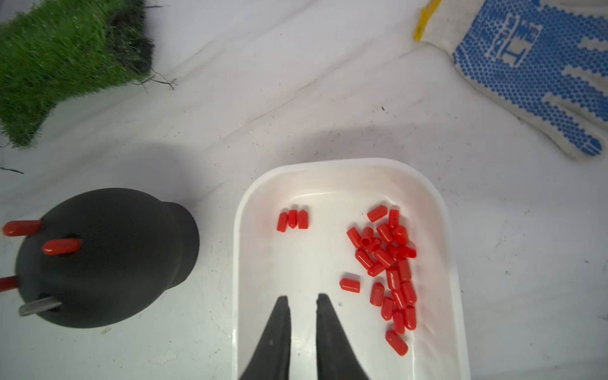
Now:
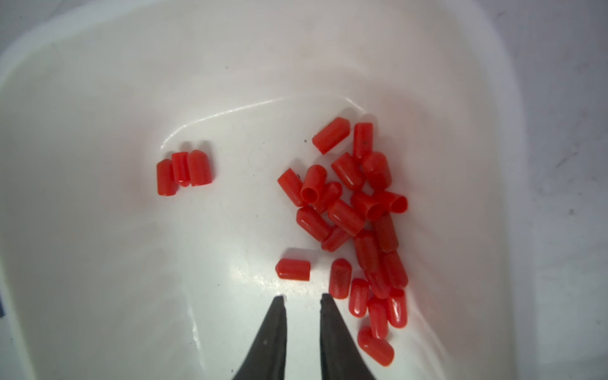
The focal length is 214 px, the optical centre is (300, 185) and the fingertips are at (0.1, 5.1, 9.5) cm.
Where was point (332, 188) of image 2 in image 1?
[376, 241]
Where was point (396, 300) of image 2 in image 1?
[410, 310]
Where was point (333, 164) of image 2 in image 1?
[377, 228]
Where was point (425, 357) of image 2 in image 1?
[429, 353]
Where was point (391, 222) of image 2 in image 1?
[407, 263]
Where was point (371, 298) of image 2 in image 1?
[395, 308]
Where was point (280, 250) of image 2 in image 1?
[342, 273]
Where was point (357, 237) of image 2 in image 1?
[388, 270]
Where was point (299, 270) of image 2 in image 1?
[353, 286]
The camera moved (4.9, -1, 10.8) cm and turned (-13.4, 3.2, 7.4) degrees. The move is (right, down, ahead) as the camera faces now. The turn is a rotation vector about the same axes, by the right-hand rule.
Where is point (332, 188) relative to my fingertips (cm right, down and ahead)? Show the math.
Same point in image 1: (376, 241)
Lens distortion: small
Corrected for the turn = (376, 241) rotated by (13.4, -3.2, -7.4) degrees = (364, 180)
Disparity in x = 364 - 332 = 32 px
Pixels from centre = 364 - 300 = 64 px
Depth = (focal length * move right - pixels from centre * move ahead) / disparity = (214 * 4.9 - 64 * 10.8) / 32 = (1048.6 - 691.2) / 32 = 357.4 / 32 = 11.2 cm
Right of the camera = (x - centre x) * depth / focal length = (332 - 300) * 11.2 / 214 = 1.7 cm
Down from the camera = (y - centre y) * depth / focal length = (188 - 185) * 11.2 / 214 = 0.2 cm
Offset = (right, down, depth) - fingertips = (1.7, 0.2, 11.2) - (0.1, 5.1, 9.5) = (1.6, -4.9, 1.7) cm
Is that point where the fingertips would close? no
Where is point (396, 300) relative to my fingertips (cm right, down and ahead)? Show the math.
Same point in image 1: (410, 310)
Lens distortion: small, but non-square pixels can throw off triangulation
Estimated depth: about 11.0 cm
Right of the camera: about 5.0 cm
Down from the camera: about 5.5 cm
Offset = (right, down, depth) - fingertips = (5.0, 5.5, 11.0) - (0.1, 5.1, 9.5) = (4.9, 0.4, 1.5) cm
Is that point where the fingertips would close? maybe
